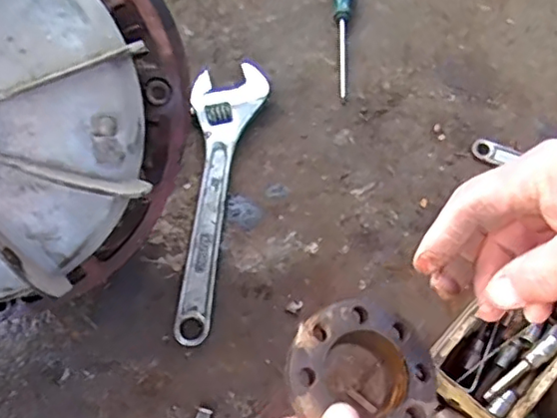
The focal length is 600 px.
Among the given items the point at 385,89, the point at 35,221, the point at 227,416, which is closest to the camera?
the point at 35,221

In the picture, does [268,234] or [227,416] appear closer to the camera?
[227,416]

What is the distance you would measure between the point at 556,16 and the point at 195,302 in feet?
2.22

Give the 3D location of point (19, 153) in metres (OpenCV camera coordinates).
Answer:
(-0.156, -0.033, 0.368)

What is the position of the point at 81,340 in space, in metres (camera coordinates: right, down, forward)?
(-0.217, 0.146, 0.656)

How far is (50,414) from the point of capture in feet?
2.04

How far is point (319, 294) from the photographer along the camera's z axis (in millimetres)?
683

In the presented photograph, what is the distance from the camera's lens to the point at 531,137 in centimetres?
80.4

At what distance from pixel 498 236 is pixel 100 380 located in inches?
18.63

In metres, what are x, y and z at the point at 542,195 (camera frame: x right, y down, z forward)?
(0.119, -0.006, 0.272)

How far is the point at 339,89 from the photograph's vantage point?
2.688 ft

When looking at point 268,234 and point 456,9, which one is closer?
point 268,234

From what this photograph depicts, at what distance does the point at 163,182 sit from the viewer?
493mm

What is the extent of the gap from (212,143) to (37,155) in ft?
1.28

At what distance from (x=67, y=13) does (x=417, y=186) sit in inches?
19.51

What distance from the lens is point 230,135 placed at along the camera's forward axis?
757 millimetres

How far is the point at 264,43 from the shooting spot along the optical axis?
2.800 feet

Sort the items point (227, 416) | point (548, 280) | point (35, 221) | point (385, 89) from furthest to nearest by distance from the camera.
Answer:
point (385, 89) → point (227, 416) → point (35, 221) → point (548, 280)

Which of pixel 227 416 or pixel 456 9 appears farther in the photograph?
pixel 456 9

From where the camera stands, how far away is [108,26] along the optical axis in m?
0.40

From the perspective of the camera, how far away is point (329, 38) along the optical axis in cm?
85.1

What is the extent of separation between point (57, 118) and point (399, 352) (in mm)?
247

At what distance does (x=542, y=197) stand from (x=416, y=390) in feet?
0.38
